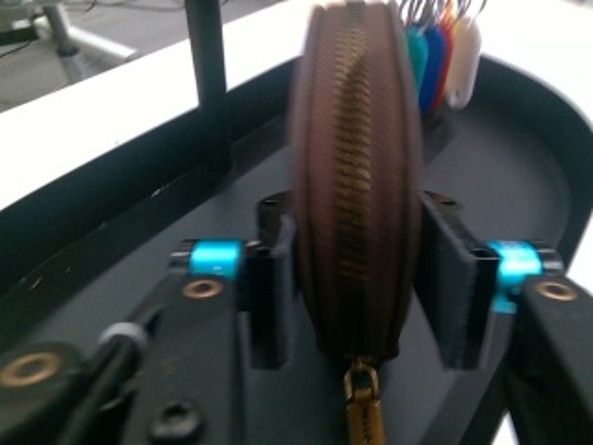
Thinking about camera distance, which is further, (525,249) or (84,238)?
(84,238)

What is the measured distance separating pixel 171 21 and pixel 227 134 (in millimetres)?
1857

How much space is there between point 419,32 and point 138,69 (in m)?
0.200

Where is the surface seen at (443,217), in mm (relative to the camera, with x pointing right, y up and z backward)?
(34, 1, -90)

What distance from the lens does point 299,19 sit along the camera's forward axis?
0.334 m

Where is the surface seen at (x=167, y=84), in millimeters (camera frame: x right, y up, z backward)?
(-86, 93, -275)

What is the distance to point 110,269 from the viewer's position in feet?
0.515

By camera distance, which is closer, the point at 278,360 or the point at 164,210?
the point at 278,360

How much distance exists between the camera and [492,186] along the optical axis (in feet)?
0.627

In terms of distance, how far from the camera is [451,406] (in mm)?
123

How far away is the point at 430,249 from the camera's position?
0.297 ft

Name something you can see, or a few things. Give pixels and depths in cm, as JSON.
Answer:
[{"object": "brown pouch", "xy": [354, 175], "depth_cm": 8.6}]

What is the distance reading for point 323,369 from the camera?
0.431 feet

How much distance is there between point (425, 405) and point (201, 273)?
0.285 ft

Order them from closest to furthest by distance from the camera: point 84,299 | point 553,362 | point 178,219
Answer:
point 553,362 → point 84,299 → point 178,219

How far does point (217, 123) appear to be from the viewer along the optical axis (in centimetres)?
17.4

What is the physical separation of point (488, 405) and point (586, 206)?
0.101 metres

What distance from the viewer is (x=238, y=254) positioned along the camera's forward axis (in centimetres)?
8.5
